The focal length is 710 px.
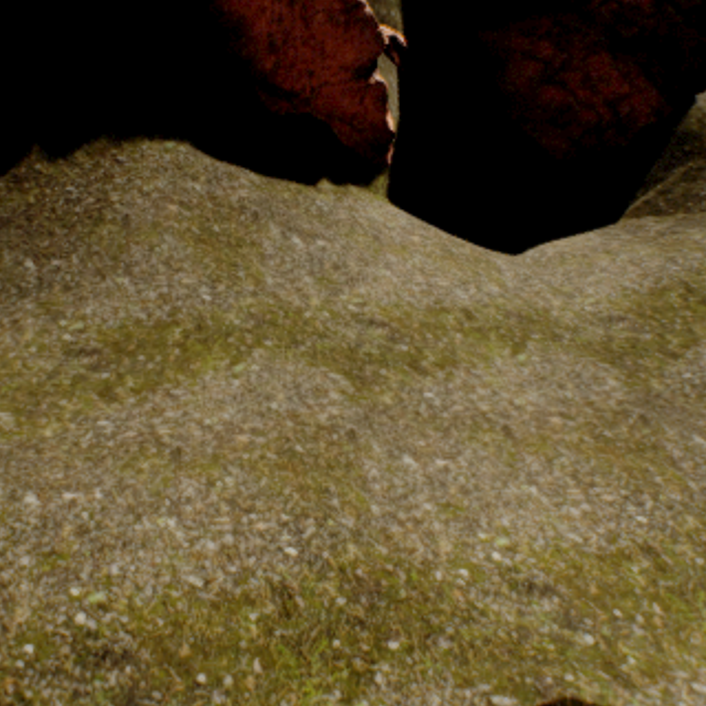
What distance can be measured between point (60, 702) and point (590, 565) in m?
3.96

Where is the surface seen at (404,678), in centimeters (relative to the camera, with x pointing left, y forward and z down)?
(-31, 481, 206)

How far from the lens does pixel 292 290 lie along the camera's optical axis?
26.0 ft

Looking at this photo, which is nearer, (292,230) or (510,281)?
(292,230)

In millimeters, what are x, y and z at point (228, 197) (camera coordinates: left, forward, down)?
(1553, 8424, -1932)

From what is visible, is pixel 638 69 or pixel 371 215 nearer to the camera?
pixel 371 215

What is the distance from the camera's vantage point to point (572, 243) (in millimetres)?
10561

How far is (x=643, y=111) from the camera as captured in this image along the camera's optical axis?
39.3 feet

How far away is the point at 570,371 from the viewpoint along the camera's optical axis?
7787 mm

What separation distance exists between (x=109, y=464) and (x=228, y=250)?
10.5 feet

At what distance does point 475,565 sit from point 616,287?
4.99 metres

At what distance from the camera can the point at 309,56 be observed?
943cm

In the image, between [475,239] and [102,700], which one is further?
[475,239]

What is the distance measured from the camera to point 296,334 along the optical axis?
735 cm

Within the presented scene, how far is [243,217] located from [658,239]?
609 cm

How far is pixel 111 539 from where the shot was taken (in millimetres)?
5148

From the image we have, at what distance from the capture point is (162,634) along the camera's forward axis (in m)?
4.75

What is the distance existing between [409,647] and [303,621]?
2.37 feet

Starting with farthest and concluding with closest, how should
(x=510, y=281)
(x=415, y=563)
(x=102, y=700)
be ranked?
(x=510, y=281) > (x=415, y=563) > (x=102, y=700)

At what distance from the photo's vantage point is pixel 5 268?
7.40 metres

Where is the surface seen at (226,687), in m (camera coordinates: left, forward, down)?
(0.81, 4.58, 2.05)

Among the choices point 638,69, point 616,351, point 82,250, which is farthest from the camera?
point 638,69

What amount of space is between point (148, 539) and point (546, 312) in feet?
17.9
